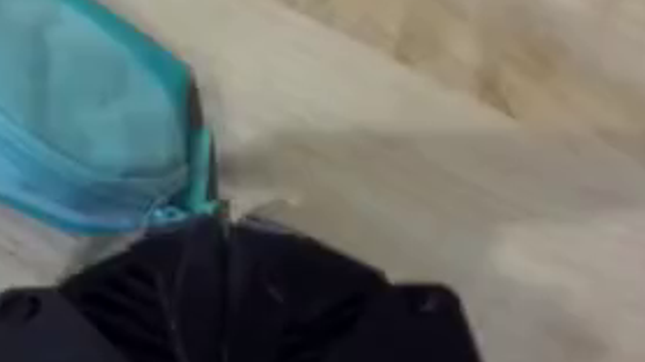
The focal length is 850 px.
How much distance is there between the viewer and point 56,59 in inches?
9.93

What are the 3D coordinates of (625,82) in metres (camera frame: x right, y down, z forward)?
(0.112, -0.037, 0.335)

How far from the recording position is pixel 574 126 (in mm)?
334

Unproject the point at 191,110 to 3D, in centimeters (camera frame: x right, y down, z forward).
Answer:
(-4.8, -2.6, 30.7)

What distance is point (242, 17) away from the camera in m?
0.322

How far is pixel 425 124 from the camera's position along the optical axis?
1.079 feet

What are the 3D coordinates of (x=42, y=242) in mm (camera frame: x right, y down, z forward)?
(-108, 24, 317)

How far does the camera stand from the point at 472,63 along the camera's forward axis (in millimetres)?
330

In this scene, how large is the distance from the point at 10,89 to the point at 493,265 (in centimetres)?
19.2

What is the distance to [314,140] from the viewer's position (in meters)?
0.325

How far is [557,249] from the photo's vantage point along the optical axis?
335 mm

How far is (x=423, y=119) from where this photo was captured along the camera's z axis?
1.079 ft

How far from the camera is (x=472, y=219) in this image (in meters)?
0.332
